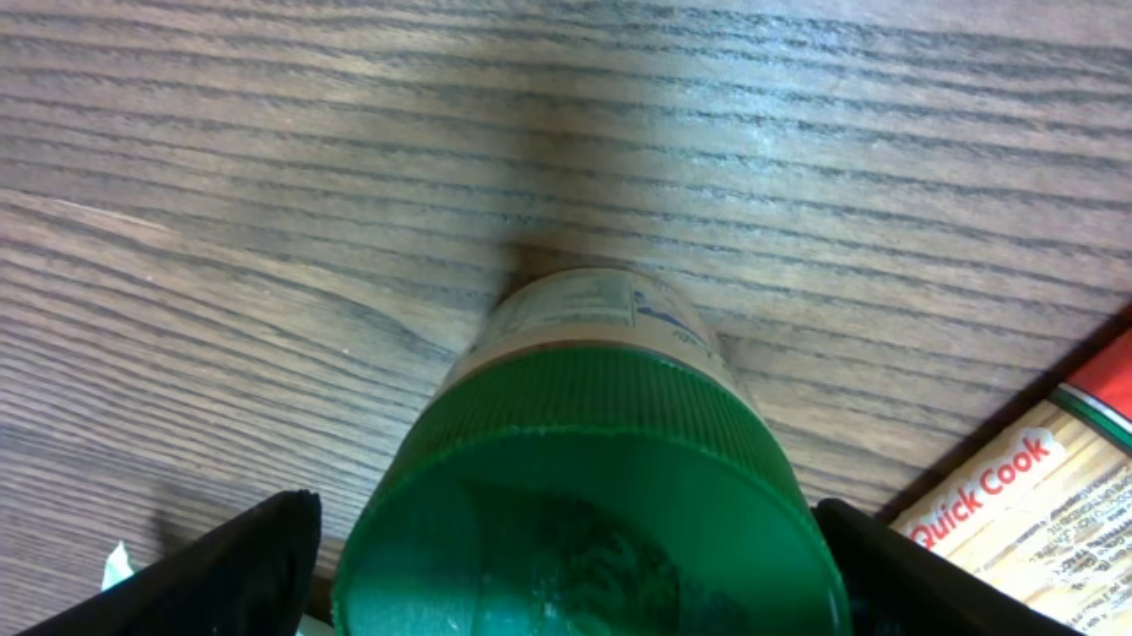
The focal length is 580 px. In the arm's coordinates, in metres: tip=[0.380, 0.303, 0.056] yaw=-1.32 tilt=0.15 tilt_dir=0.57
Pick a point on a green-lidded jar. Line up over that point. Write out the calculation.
Green-lidded jar: pixel (588, 509)
Going straight down, the gripper lands at: (559, 525)
Error right in the picture ≈ 0.005 m
Error up in the picture ≈ 0.019 m
Picture right, in the arm's axes = (cos(yaw), sin(yaw)) = (cos(-1.32), sin(-1.32)) = (0.248, -0.969)
Picture up, in the arm's axes = (-sin(yaw), cos(yaw)) = (0.969, 0.248)
Move = error right × picture right + error up × picture up = 0.005 × (0.248, -0.969) + 0.019 × (0.969, 0.248) = (0.020, 0.000) m
New position = tip + move = (0.380, 0.303) + (0.020, 0.000) = (0.400, 0.303) m
Length of the move = √(0.020² + 0.000²) = 0.02000 m
Lined up to begin with (within 0.02 m)? 0.02000 ≥ 0.02, so no
